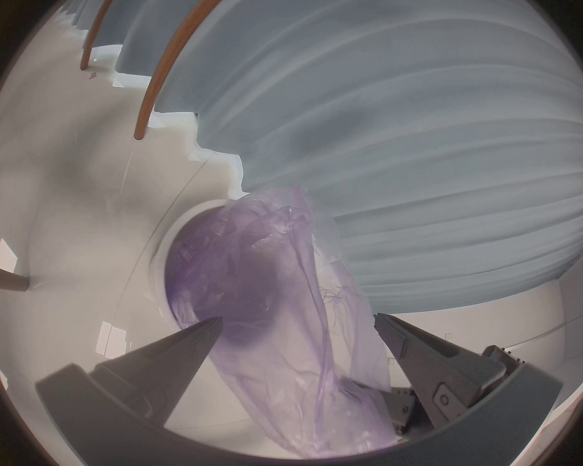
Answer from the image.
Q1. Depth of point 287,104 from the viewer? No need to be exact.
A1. That's 32 cm.

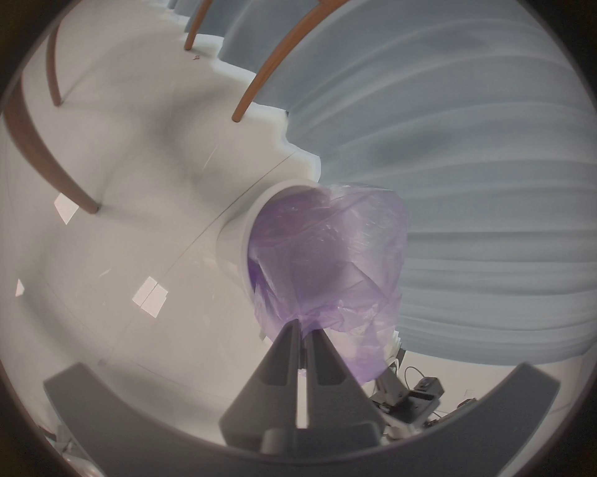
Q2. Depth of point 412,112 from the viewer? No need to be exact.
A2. That's 27 cm.

